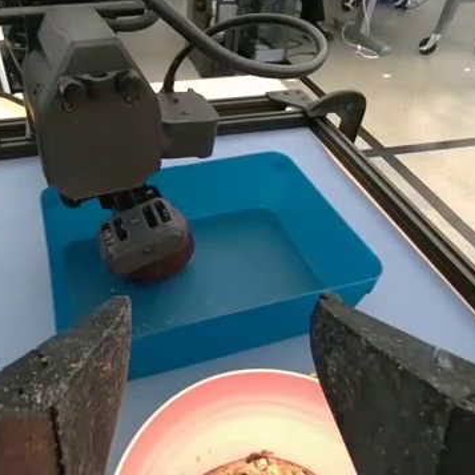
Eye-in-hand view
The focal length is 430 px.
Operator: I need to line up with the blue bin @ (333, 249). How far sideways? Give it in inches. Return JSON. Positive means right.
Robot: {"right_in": 5.1}
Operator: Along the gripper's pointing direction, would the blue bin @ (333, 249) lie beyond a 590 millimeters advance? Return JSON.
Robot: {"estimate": false}
